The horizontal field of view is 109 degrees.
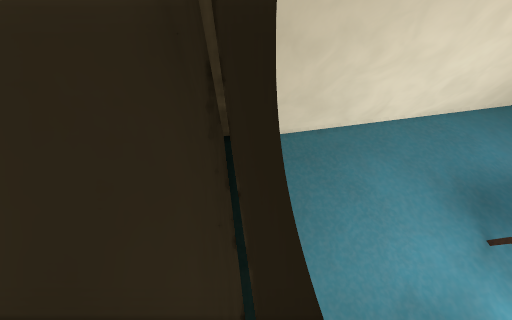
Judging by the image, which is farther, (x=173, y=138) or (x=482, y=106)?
(x=482, y=106)

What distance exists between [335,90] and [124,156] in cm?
217.2

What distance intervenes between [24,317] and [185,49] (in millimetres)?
501

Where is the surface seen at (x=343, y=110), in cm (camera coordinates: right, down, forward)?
(107.0, -60.6, 224.4)

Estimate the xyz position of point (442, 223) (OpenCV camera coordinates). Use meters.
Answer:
(1.896, 0.646, 1.865)

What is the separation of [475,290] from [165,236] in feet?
8.63

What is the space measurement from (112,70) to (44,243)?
0.11 m

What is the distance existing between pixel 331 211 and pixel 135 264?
201.8cm

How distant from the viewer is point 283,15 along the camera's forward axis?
1.27 m

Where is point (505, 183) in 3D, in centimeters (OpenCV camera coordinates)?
(290.4, 27.4, 213.5)

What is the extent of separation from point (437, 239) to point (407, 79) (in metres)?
1.67

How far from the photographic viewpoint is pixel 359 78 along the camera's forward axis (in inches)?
73.58

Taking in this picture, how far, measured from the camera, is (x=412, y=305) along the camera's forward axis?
4.932 ft

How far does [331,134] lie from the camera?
7.995ft

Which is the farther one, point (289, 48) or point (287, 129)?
point (287, 129)

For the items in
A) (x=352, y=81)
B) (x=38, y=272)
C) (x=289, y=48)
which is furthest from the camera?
(x=352, y=81)

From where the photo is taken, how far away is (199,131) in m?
0.48

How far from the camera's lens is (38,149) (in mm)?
72

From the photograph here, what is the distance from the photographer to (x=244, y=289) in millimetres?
1521

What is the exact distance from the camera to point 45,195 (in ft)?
0.24

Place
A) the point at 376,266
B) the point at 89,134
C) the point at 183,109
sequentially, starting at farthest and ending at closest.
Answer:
the point at 376,266 > the point at 183,109 > the point at 89,134

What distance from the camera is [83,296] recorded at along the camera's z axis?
8.3 centimetres
